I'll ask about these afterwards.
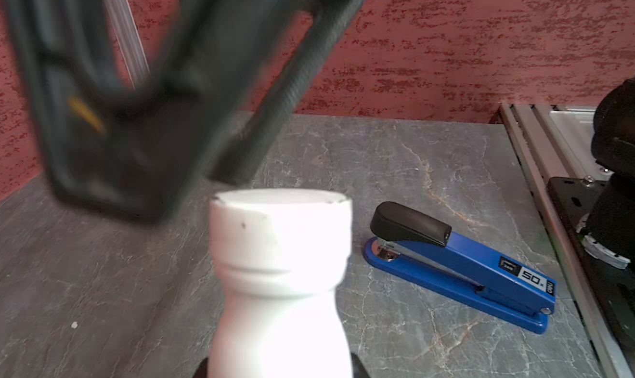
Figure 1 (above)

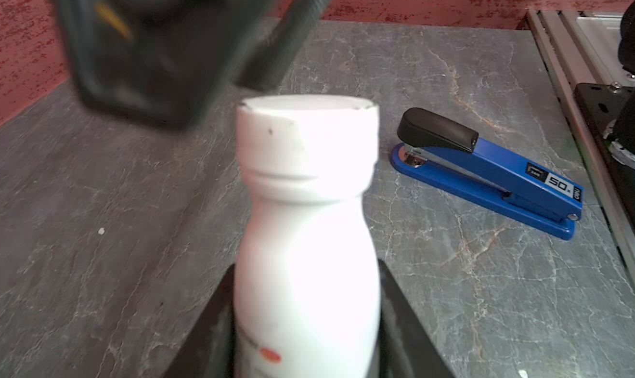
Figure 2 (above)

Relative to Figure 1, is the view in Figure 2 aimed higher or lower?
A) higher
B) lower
B)
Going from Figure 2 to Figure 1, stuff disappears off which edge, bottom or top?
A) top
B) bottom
B)
